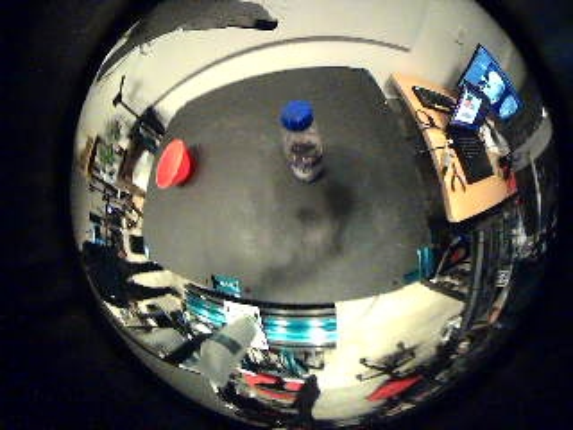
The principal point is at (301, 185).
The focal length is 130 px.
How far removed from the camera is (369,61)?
526mm

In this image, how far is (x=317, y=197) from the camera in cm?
33.0

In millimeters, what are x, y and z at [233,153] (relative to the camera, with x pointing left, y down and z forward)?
(252, -88, 400)

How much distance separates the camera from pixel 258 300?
0.25 meters

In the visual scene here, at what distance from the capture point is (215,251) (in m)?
0.29

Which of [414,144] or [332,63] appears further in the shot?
[414,144]

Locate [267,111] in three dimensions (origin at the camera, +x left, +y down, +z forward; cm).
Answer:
(16.2, -25.3, 45.8)

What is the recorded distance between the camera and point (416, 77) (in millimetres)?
535

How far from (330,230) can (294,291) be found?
0.17m

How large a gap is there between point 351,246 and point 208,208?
0.41 m

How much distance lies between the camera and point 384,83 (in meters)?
0.63

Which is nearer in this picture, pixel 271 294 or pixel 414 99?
pixel 271 294

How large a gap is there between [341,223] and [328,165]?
0.15 m

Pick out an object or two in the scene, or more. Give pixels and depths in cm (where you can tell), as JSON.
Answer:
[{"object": "red cup", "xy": [174, 165]}, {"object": "bottle", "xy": [301, 140], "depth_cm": 18.9}, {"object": "dark table", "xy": [251, 233], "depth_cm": 30.7}]

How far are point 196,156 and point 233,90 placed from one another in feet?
1.31

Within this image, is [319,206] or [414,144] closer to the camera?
[319,206]

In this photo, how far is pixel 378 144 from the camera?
0.37m

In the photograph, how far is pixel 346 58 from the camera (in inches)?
20.71
